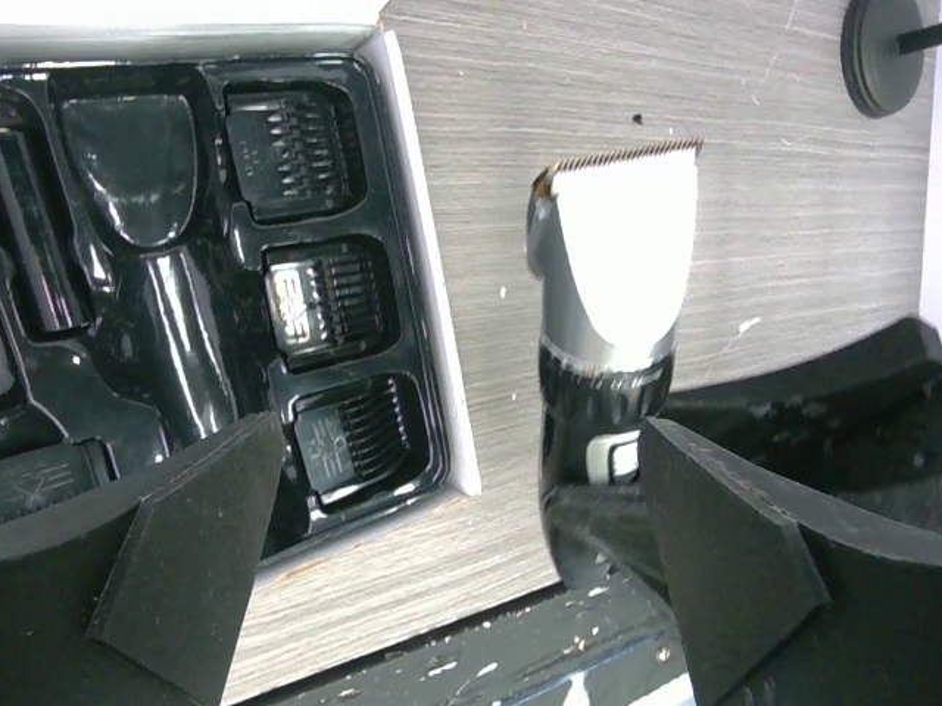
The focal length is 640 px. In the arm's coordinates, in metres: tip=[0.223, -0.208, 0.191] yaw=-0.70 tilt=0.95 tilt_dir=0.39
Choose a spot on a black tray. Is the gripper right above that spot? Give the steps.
Black tray: at (25, 396)
Spot straight below the gripper: (289, 382)
Offset right in the picture ~ -0.088 m
Offset up in the picture ~ 0.000 m
Picture right, in the arm's axes = (cos(yaw), sin(yaw)) = (cos(-0.70), sin(-0.70)) = (0.765, -0.644)
Picture up, in the arm's axes = (-sin(yaw), cos(yaw)) = (0.644, 0.765)
Move = offset right * picture right + offset up * picture up = -0.088 * (0.765, -0.644) + 0.000 * (0.644, 0.765) = (-0.067, 0.057) m
Target = tip + move = (0.223, -0.208) + (-0.067, 0.057) = (0.156, -0.151) m
Distance to move = sqrt((-0.067)**2 + 0.057**2) = 0.088 m
Lined up (within 0.02 m)? 0.088 >= 0.02, so no
